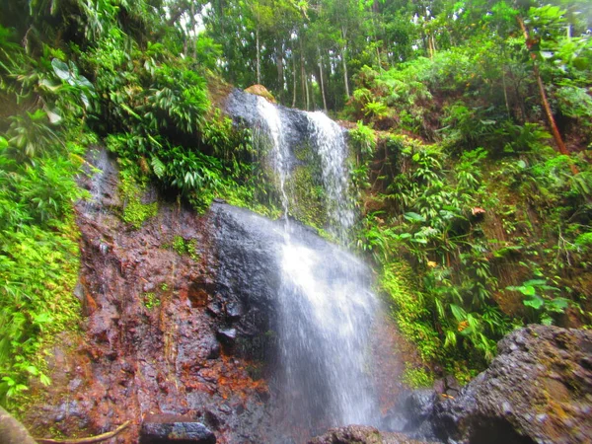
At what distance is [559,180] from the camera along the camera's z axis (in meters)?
6.46

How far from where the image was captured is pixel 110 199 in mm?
4656

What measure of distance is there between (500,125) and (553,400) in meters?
6.85

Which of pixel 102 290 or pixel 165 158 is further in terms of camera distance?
pixel 165 158

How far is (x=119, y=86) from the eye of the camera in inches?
213

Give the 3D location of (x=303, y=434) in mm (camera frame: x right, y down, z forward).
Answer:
(101, 2910, 4184)

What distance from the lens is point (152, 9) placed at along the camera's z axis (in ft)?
24.3

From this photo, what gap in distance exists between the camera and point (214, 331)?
457 centimetres

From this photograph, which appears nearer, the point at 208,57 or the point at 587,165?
the point at 587,165

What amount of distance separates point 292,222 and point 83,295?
13.7 ft

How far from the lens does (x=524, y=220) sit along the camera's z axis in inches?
250

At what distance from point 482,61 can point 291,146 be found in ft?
19.0

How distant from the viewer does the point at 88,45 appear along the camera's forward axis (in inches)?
201

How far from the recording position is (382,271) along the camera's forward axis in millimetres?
6531

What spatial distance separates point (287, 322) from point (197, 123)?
4133 mm

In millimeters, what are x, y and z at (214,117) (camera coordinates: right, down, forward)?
(-1776, -2271, 6668)

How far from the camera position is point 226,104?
7246 millimetres

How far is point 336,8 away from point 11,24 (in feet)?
39.2

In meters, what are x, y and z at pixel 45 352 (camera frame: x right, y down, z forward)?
(-2.42, 1.27, 2.96)

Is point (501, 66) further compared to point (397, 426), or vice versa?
point (501, 66)

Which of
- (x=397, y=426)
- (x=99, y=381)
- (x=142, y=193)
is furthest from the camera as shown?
(x=142, y=193)

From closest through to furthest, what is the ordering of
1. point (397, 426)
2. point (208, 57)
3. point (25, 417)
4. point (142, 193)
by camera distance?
1. point (25, 417)
2. point (397, 426)
3. point (142, 193)
4. point (208, 57)

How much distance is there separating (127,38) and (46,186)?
12.7 feet
